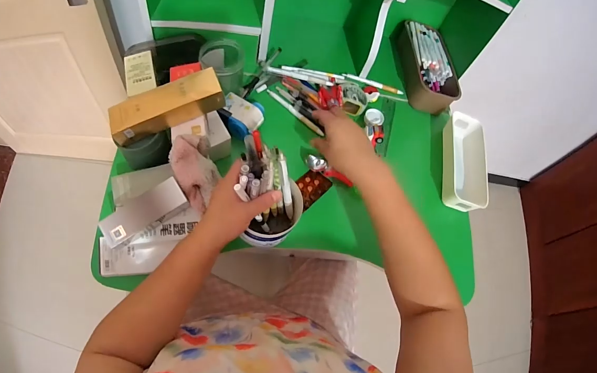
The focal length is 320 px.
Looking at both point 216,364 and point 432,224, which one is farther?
point 432,224

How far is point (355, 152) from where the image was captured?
42.7cm

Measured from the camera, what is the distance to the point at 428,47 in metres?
0.672

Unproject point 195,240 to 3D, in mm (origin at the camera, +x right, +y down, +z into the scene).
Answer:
(-132, 70, 396)

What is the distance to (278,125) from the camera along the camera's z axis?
605 mm

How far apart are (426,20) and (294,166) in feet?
1.758

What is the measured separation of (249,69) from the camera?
2.129 ft

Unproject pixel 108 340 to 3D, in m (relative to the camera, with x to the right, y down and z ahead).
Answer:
(-0.242, 0.204, 0.332)

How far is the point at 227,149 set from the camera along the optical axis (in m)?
0.530

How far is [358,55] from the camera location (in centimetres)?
67.9

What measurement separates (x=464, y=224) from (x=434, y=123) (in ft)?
0.779

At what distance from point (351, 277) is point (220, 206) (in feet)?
1.338

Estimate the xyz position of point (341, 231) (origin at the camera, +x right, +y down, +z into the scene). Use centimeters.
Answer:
(7.5, 7.6, 54.7)

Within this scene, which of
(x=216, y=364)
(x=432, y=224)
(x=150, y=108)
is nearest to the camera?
(x=216, y=364)

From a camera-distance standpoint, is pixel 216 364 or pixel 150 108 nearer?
pixel 216 364

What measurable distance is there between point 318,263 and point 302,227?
0.205 m

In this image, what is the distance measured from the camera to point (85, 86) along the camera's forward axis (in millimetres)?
769

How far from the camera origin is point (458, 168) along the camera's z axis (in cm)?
64.9

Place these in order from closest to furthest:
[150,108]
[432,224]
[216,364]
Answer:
[216,364] < [150,108] < [432,224]

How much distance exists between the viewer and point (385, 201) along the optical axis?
1.296 feet

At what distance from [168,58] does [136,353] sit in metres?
0.791

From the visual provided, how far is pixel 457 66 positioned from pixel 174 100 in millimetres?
612
